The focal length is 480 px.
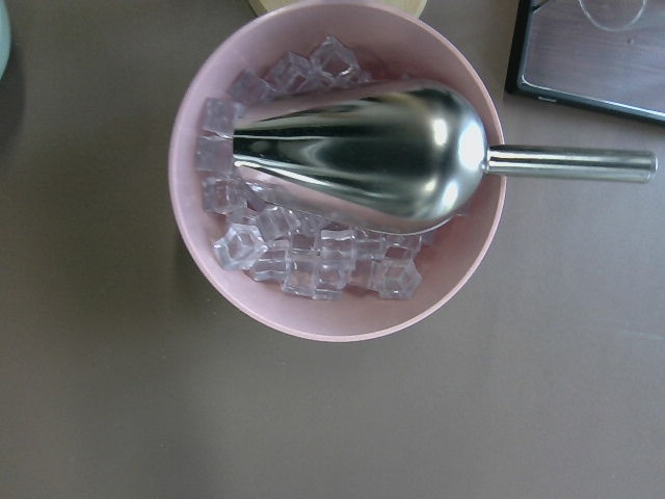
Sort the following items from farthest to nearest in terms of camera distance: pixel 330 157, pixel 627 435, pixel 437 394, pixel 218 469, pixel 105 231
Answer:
pixel 627 435 → pixel 437 394 → pixel 218 469 → pixel 105 231 → pixel 330 157

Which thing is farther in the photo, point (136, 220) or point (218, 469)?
point (218, 469)

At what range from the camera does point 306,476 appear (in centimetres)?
39.1

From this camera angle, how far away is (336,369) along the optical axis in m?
0.390

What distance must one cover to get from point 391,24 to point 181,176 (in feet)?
0.514

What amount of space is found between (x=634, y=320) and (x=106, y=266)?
17.78 inches

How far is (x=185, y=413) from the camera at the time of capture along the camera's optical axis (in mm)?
371

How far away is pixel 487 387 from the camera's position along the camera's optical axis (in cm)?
41.5

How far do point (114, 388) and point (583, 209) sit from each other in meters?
0.412

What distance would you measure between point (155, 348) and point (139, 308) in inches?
1.30

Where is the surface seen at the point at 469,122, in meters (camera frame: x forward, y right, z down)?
(0.274, 0.077, -0.072)

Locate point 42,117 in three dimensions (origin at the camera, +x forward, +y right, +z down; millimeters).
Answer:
(338, -206, -92)

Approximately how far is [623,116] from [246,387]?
0.394 m

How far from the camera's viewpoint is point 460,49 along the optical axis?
15.40 inches

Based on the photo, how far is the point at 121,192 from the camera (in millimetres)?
350

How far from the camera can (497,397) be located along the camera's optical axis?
16.43 inches

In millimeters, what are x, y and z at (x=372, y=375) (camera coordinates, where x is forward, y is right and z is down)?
(396, 32, 105)

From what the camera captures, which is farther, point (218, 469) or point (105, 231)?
point (218, 469)

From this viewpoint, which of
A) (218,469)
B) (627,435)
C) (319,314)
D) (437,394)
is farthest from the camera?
(627,435)

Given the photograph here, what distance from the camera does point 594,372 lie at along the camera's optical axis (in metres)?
0.433

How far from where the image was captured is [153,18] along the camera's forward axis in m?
0.346

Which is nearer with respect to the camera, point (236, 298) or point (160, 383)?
point (236, 298)

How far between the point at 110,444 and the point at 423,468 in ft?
0.828
